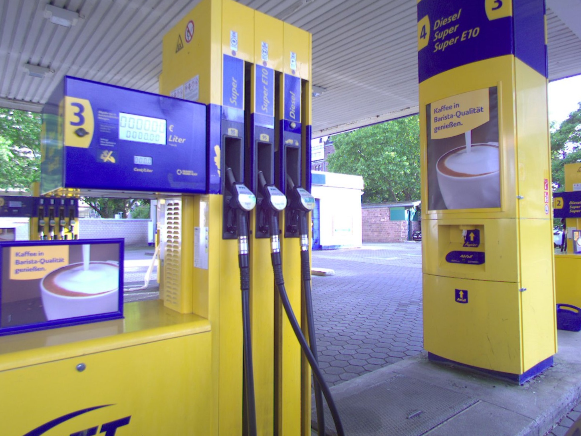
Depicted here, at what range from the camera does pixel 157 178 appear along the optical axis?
4.91 ft

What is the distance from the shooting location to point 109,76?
1.21m

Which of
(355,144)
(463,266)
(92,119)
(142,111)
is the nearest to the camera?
(142,111)

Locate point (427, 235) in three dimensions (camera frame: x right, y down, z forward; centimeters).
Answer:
(131, 16, 382)

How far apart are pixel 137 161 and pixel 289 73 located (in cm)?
73

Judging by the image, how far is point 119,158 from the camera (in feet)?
3.98

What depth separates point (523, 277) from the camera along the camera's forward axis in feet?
38.8

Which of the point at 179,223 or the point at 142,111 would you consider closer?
the point at 142,111

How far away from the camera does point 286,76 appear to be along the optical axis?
1609mm

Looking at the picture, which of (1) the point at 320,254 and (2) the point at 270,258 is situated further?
(1) the point at 320,254

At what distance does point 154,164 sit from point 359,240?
24.9m

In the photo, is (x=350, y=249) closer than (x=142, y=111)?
No

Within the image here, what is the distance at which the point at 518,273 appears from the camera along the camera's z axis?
13.1 metres

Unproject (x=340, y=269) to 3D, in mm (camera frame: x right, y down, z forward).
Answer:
(1624, 1592, 12929)

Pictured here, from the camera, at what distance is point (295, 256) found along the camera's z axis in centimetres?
1094

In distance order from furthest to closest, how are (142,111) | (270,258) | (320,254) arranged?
(320,254) → (270,258) → (142,111)

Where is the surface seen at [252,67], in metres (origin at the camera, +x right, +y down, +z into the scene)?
(-0.14, -0.54, 1.46)

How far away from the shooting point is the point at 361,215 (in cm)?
2577

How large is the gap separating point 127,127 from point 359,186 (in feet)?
81.0

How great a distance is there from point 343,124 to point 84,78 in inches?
501

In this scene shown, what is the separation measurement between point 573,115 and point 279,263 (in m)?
22.5

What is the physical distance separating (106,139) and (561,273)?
590cm

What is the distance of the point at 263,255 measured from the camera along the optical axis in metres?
10.7
